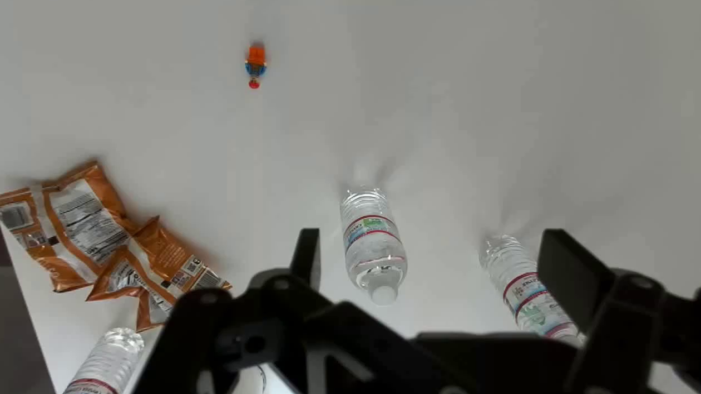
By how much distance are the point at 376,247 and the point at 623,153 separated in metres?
0.371

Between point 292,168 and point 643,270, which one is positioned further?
point 643,270

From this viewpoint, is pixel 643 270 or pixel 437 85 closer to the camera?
pixel 437 85

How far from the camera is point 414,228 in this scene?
1.869ft

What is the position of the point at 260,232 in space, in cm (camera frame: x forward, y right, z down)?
(56.1, -12.4, 4.8)

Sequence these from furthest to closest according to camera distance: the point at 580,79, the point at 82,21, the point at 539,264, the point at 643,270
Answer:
the point at 643,270 > the point at 580,79 > the point at 82,21 > the point at 539,264

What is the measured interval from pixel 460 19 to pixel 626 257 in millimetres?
433

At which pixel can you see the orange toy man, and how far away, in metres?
(256, 66), 0.462 metres

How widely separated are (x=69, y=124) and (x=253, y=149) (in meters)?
0.215

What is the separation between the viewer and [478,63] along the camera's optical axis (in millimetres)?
480

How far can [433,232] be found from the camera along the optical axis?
573 millimetres

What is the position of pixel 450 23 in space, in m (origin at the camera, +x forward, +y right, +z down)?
(0.460, 0.113, -0.196)

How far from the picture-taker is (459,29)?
464mm

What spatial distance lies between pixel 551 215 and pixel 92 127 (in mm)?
603

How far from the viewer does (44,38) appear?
447mm

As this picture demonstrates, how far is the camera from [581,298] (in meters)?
0.131

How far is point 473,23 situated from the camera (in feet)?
1.514

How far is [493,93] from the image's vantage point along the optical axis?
495 millimetres
